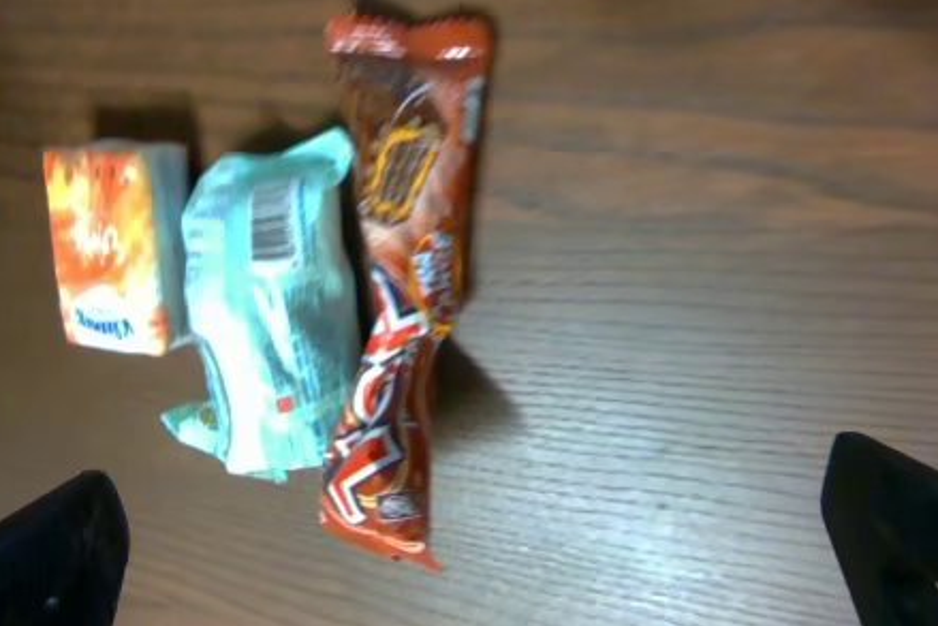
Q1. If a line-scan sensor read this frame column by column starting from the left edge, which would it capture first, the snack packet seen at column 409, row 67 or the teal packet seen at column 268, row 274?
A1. The teal packet

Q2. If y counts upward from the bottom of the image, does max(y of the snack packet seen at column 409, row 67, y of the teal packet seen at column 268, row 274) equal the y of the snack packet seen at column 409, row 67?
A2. Yes

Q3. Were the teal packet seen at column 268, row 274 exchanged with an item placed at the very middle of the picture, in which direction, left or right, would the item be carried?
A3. Left

